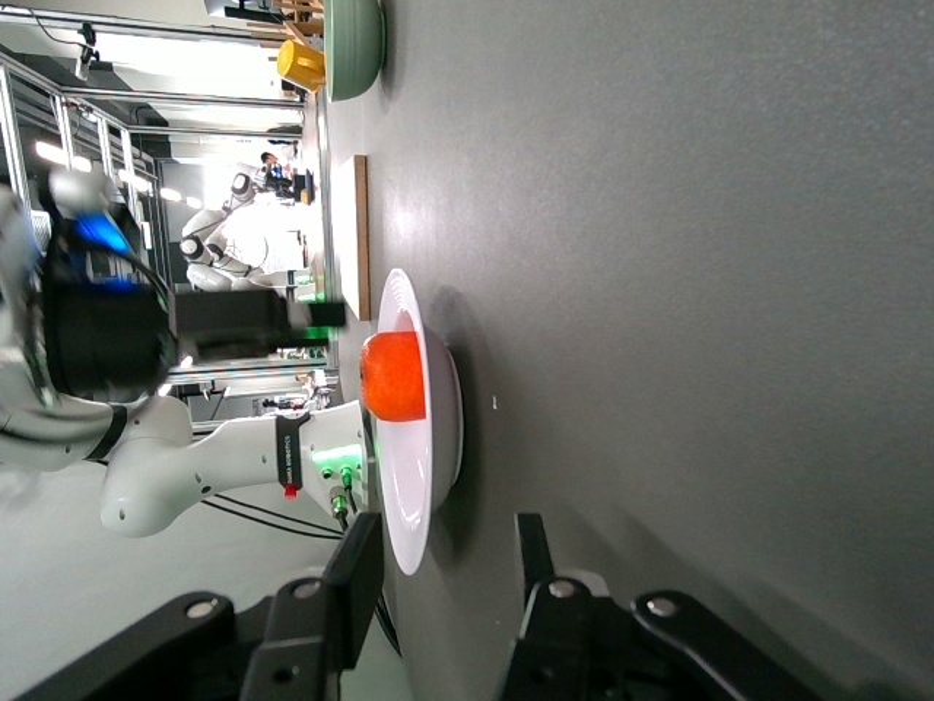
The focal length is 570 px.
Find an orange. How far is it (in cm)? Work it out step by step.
Pixel: (394, 376)
Opposite edges: (388, 332), (395, 421)
Span in pixels = sqrt((395 - 388)^2 + (421 - 332)^2) = 89 px
Actual span: about 6.2 cm
Depth = focal length * actual span / span in pixels = 570 * 6.2 / 89 = 39.7 cm
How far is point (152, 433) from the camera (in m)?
0.820
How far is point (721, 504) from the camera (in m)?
0.150
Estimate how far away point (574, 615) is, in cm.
10.8
